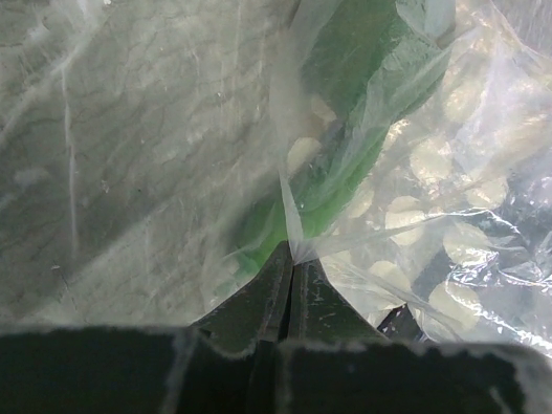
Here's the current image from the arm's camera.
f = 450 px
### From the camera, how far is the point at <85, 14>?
13.8 centimetres.

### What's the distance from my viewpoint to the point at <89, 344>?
3.5 centimetres.

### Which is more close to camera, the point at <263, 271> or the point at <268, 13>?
The point at <263, 271>.

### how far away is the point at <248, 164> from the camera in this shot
20.5 centimetres.

